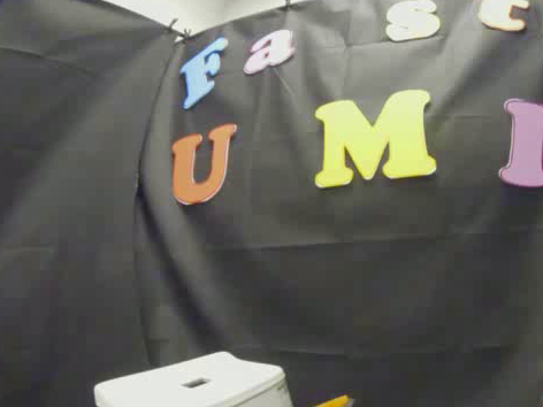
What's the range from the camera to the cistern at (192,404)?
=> Roughly 0.498 metres
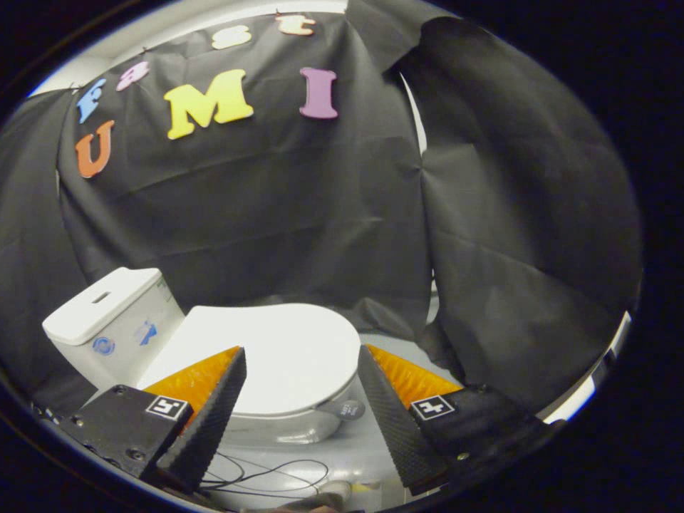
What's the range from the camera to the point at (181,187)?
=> Roughly 0.772 metres
